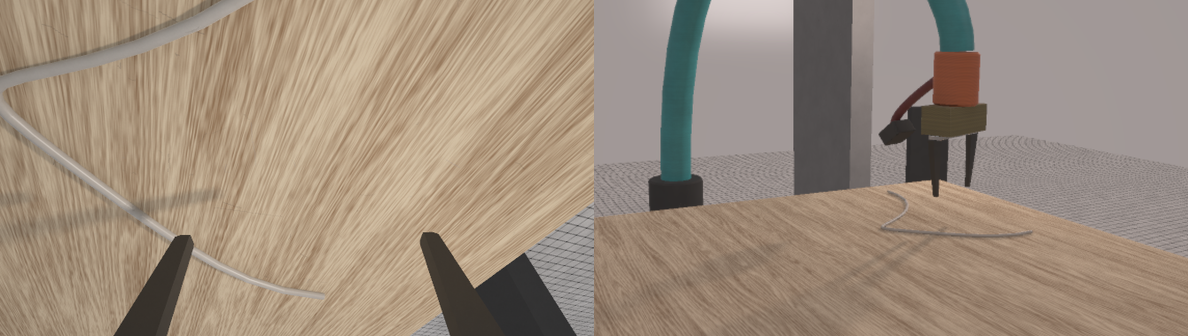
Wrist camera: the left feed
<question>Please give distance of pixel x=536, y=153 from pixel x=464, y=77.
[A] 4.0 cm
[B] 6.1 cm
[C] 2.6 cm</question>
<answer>[B] 6.1 cm</answer>
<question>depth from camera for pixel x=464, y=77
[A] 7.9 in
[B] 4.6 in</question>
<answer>[B] 4.6 in</answer>
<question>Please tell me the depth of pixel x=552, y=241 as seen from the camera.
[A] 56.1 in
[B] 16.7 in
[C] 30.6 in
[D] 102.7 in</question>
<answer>[A] 56.1 in</answer>
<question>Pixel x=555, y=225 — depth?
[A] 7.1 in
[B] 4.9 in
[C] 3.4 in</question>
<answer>[A] 7.1 in</answer>
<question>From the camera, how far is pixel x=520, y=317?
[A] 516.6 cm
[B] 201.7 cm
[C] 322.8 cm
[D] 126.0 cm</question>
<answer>[D] 126.0 cm</answer>
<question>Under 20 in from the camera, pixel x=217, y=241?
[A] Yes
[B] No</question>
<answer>[A] Yes</answer>
